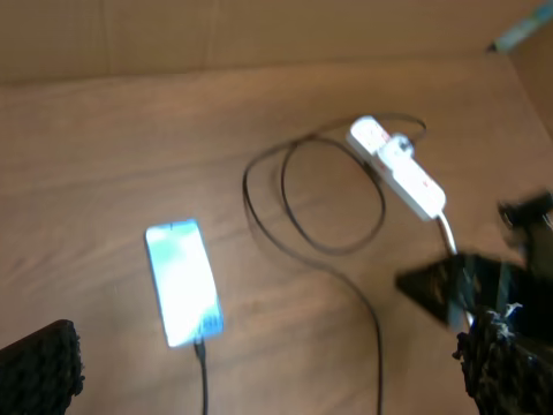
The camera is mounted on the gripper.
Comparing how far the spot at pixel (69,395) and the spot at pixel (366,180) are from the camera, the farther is the spot at pixel (366,180).
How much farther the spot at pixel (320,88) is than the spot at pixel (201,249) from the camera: 17 cm.
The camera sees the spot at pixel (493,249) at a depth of 70 cm.
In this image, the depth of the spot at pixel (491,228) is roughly 71 cm.
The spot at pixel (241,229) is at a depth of 55 cm.
